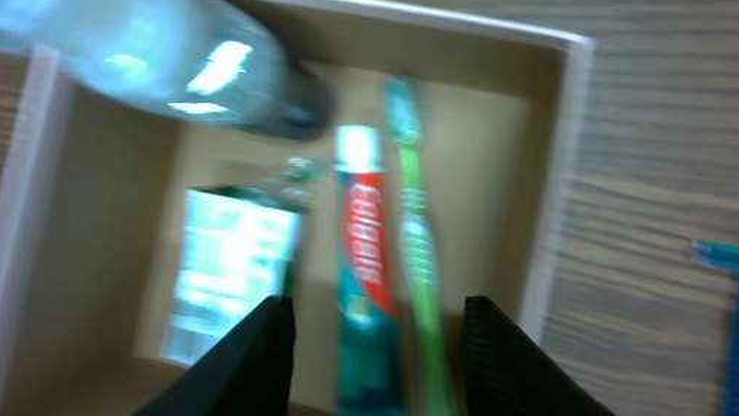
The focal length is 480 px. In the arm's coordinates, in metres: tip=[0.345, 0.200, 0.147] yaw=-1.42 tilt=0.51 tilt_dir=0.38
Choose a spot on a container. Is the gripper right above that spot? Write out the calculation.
Container: pixel (71, 303)
Spot straight below the gripper: (406, 238)
Error right in the picture ≈ -0.143 m
Error up in the picture ≈ -0.026 m
Picture right, in the arm's axes = (cos(yaw), sin(yaw)) = (cos(-1.42), sin(-1.42)) = (0.150, -0.989)
Picture up, in the arm's axes = (-sin(yaw), cos(yaw)) = (0.989, 0.150)
Move = error right × picture right + error up × picture up = -0.143 × (0.150, -0.989) + (-0.026) × (0.989, 0.150) = (-0.047, 0.138) m
Target = tip + move = (0.345, 0.200) + (-0.047, 0.138) = (0.298, 0.338) m
Length of the move = √((-0.047)² + 0.138²) = 0.146 m
Lined up (within 0.02 m)? 0.146 ≥ 0.02, so no
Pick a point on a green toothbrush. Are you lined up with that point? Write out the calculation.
Green toothbrush: pixel (420, 263)
Spot straight below the gripper: (406, 238)
Error right in the picture ≈ 0.007 m
Error up in the picture ≈ -0.012 m
Picture right, in the arm's axes = (cos(yaw), sin(yaw)) = (cos(-1.42), sin(-1.42)) = (0.150, -0.989)
Picture up, in the arm's axes = (-sin(yaw), cos(yaw)) = (0.989, 0.150)
Move = error right × picture right + error up × picture up = 0.007 × (0.150, -0.989) + (-0.012) × (0.989, 0.150) = (-0.011, -0.009) m
Target = tip + move = (0.345, 0.200) + (-0.011, -0.009) = (0.334, 0.191) m
Length of the move = √((-0.011)² + (-0.009)²) = 0.014 m
Lined up (within 0.02 m)? 0.014 < 0.02, so yes
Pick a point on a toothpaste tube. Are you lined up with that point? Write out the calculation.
Toothpaste tube: pixel (370, 388)
Spot straight below the gripper: (406, 238)
Error right in the picture ≈ -0.017 m
Error up in the picture ≈ -0.072 m
Picture right, in the arm's axes = (cos(yaw), sin(yaw)) = (cos(-1.42), sin(-1.42)) = (0.150, -0.989)
Picture up, in the arm's axes = (-sin(yaw), cos(yaw)) = (0.989, 0.150)
Move = error right × picture right + error up × picture up = -0.017 × (0.150, -0.989) + (-0.072) × (0.989, 0.150) = (-0.074, 0.006) m
Target = tip + move = (0.345, 0.200) + (-0.074, 0.006) = (0.271, 0.206) m
Length of the move = √((-0.074)² + 0.006²) = 0.074 m
Lined up (within 0.02 m)? 0.074 ≥ 0.02, so no
